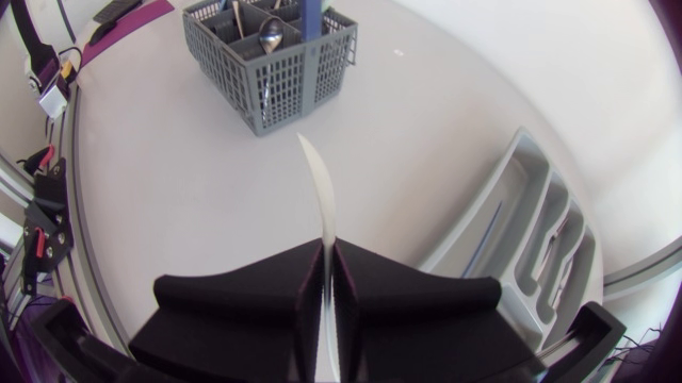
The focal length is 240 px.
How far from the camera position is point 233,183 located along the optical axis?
259 mm

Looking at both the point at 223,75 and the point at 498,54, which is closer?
the point at 223,75

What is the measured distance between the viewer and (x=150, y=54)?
0.360 metres

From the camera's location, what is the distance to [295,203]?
0.847 ft

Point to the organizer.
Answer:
(529, 239)

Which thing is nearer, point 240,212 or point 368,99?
point 240,212

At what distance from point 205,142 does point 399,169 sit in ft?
0.818

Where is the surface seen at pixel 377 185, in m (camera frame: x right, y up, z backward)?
(0.054, -0.007, -0.280)

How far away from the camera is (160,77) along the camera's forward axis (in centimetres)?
32.8

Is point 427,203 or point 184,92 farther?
point 184,92

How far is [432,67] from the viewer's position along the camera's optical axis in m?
0.420

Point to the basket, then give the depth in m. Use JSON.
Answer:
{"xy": [271, 59], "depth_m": 0.193}

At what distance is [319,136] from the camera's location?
0.302m

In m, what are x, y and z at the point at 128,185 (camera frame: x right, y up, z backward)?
(-0.266, -0.008, -0.235)

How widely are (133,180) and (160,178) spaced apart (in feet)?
0.153

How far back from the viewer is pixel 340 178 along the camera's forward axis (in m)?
0.279

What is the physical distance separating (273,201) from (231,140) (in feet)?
0.327

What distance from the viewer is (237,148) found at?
0.917 ft

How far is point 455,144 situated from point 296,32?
0.271m
